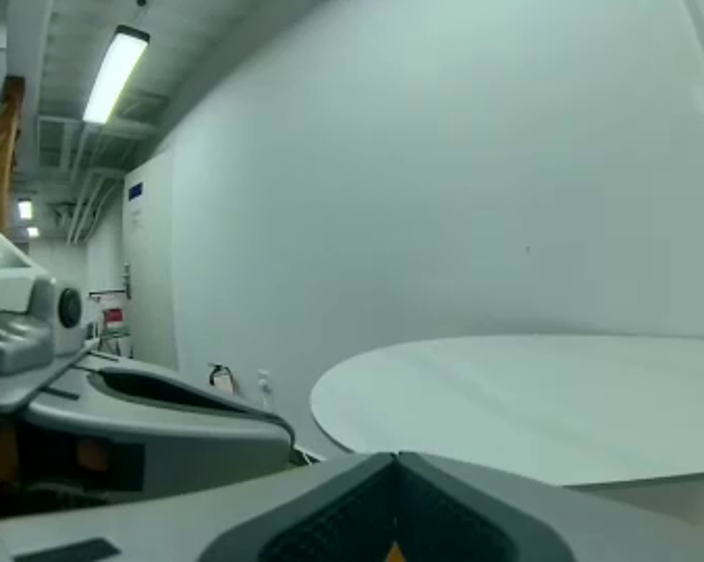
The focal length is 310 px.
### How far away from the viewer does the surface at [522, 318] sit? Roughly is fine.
73 cm

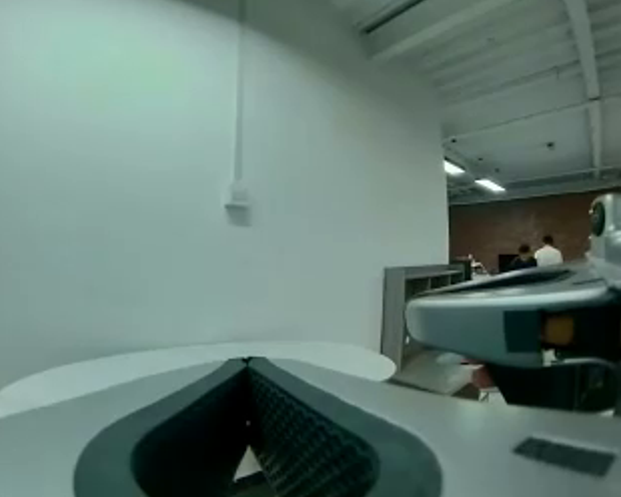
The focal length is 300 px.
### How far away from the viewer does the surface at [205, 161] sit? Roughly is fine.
106 cm

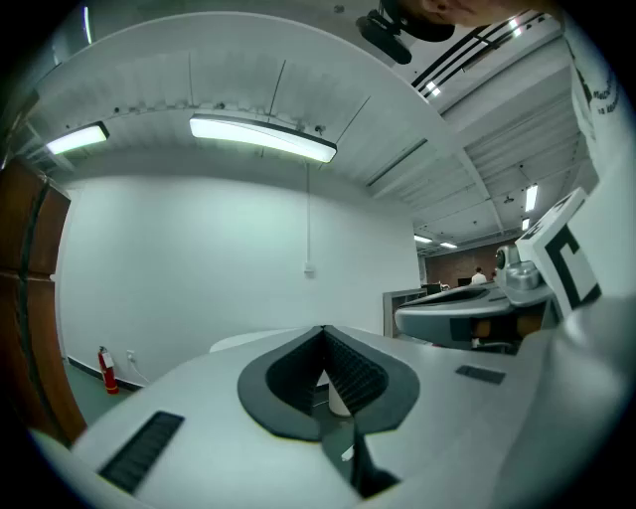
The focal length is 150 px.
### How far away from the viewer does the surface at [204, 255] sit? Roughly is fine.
111 cm

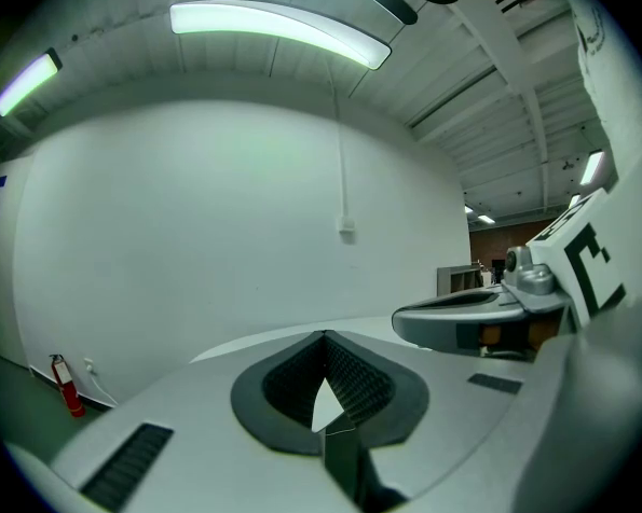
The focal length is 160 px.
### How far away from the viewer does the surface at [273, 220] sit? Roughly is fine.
84 cm

